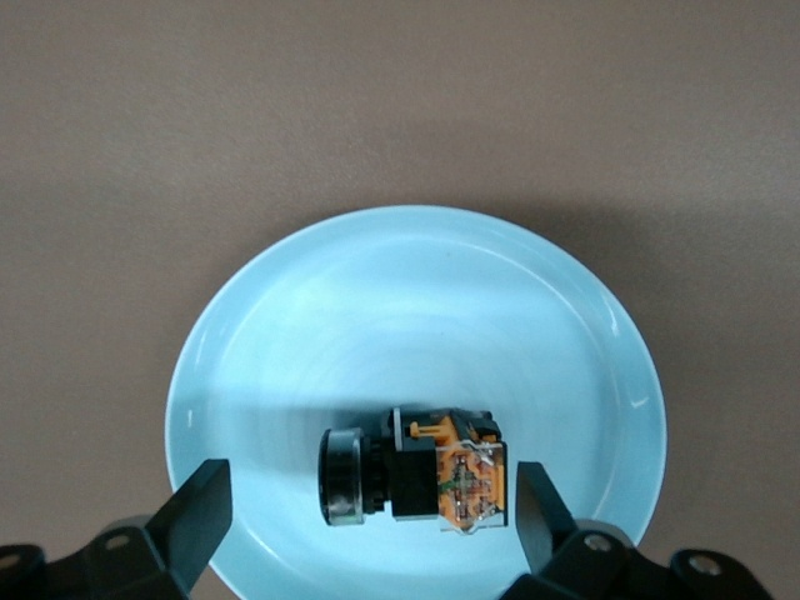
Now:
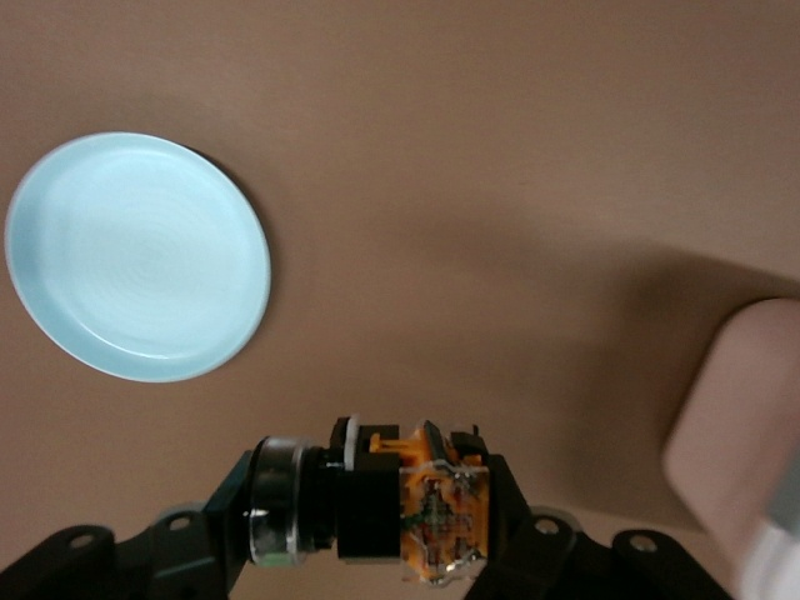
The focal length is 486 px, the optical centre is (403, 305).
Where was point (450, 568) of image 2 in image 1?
moved
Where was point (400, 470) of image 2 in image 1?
moved
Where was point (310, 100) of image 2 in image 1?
[690, 68]
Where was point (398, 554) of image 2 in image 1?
moved
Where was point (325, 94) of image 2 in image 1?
[720, 47]
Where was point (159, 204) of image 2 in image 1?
[422, 332]
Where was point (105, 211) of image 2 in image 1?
[326, 365]
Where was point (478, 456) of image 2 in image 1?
on the gripper
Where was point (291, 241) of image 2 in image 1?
[670, 349]
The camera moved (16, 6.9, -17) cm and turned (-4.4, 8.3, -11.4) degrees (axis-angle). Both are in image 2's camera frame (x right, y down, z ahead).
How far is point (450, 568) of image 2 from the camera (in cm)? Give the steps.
Same point in image 1: it moved, so can't triangulate
Estimated depth ≈ 12.9 cm
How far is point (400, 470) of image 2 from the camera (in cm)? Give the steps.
Same point in image 1: it moved, so can't triangulate
Estimated depth ≈ 12.7 cm
